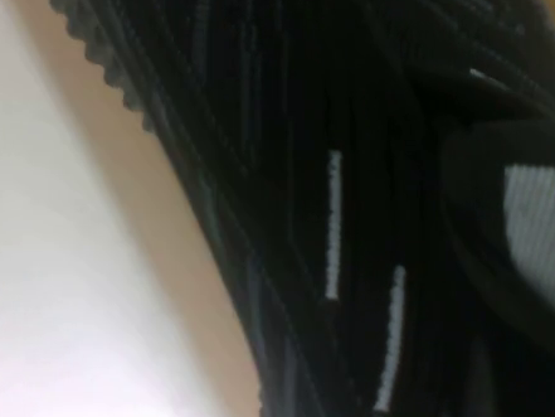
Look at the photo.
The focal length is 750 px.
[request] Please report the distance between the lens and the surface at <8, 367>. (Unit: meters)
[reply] 0.355 m.
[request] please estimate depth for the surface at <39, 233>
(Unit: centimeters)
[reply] 37.0 cm.
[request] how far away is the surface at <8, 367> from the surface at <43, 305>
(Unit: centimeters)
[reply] 3.2 cm.
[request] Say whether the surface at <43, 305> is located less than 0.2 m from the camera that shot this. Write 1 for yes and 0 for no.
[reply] 0
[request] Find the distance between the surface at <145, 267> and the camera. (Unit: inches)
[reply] 15.3 in.
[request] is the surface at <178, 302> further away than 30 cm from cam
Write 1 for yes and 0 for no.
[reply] 1
